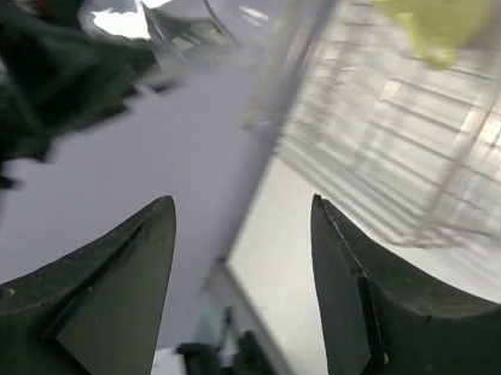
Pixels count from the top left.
To reach the rack at x=435, y=157 in this image, which way should the yellow mug at x=440, y=4 go vertically? down
Which lateral direction should the end effector move to line up with the rack at x=435, y=157? right
To open up space between the gripper and the yellow mug at x=440, y=4, which way should the gripper move sideways? left
